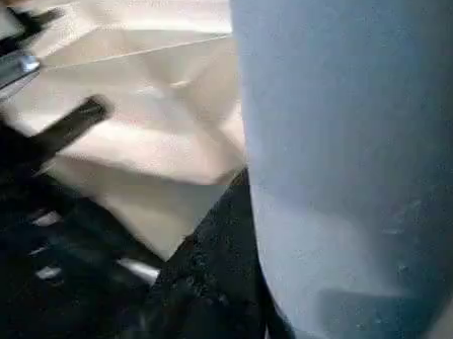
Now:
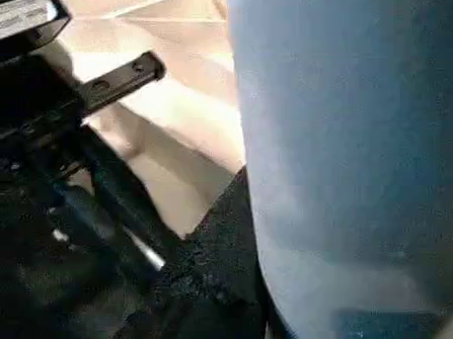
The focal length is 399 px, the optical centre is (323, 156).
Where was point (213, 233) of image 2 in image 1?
on the gripper
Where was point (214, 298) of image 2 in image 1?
on the gripper
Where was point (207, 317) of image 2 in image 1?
on the gripper
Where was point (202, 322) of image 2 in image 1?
on the gripper
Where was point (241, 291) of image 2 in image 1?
on the gripper
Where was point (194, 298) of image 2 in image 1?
on the gripper
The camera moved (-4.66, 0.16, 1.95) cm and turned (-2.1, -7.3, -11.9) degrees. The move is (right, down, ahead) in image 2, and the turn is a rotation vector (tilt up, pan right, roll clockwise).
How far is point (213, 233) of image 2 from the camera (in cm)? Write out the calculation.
Same point in image 1: it moves with the camera, so can't triangulate
Estimated depth ≈ 7.6 cm
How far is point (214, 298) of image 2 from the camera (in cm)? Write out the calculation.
Same point in image 1: it moves with the camera, so can't triangulate
Estimated depth ≈ 6.3 cm
